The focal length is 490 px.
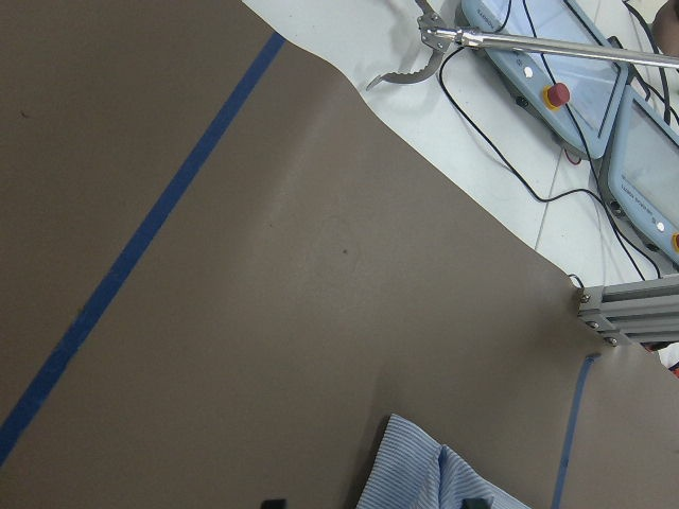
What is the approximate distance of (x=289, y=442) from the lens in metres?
0.31

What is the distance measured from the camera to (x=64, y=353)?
0.25 meters

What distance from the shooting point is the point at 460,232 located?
0.42 metres

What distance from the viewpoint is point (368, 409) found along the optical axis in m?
0.34

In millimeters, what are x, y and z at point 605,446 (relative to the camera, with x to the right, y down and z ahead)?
(252, 181, 468)

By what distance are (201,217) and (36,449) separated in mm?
149

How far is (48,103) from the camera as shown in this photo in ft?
0.89

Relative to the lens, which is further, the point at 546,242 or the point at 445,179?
the point at 546,242

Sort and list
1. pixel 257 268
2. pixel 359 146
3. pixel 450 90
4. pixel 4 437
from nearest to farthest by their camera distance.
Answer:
pixel 4 437, pixel 257 268, pixel 359 146, pixel 450 90

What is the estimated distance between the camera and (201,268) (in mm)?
299

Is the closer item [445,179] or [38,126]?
[38,126]

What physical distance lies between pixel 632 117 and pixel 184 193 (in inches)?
29.12

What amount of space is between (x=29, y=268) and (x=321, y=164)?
7.70 inches

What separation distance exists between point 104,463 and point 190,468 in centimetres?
4.5

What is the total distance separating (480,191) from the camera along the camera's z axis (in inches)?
23.49

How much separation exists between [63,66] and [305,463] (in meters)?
0.28

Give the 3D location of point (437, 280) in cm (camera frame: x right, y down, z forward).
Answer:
(7.9, 1.9, 39.8)

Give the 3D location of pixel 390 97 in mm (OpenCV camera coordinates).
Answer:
(57, -179, 549)

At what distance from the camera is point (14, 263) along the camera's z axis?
250mm

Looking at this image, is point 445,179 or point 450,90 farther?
point 450,90

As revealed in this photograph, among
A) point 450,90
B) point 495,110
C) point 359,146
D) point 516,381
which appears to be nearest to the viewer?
point 359,146

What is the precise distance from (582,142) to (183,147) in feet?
1.89

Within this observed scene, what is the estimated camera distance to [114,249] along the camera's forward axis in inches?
10.86
